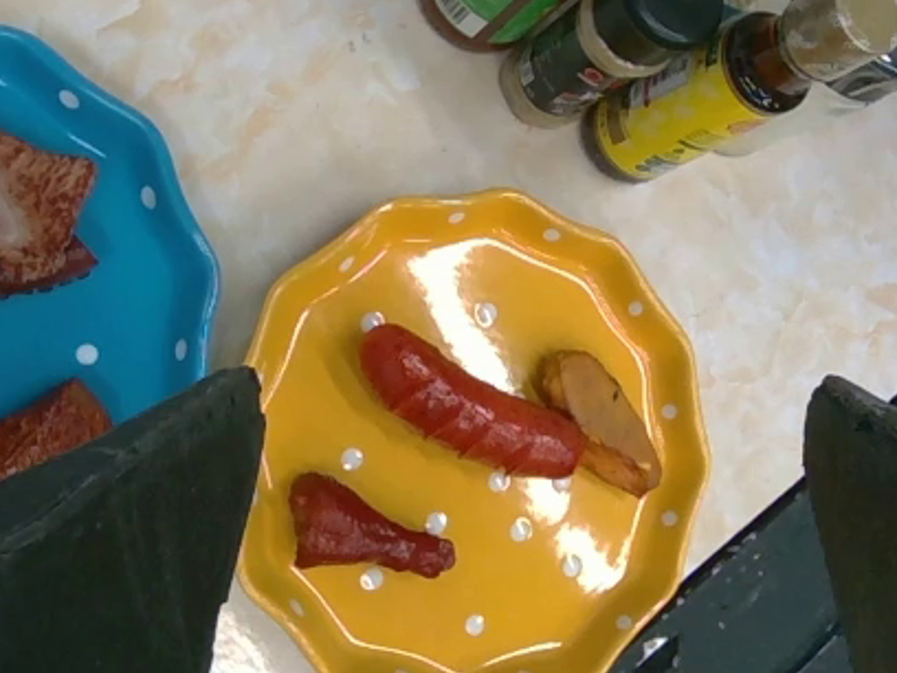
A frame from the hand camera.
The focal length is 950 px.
If the fingers spread to 1cm, is the sausage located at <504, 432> too wide for them? -> Yes.
what's the camera-frame offset from the yellow dotted plate located at <464, 645> to the sausage located at <504, 432> (left/right, up/down, forward/back)? Give it in centimetres. -> 1.5 to the right, 8.3 up, 1.3 back
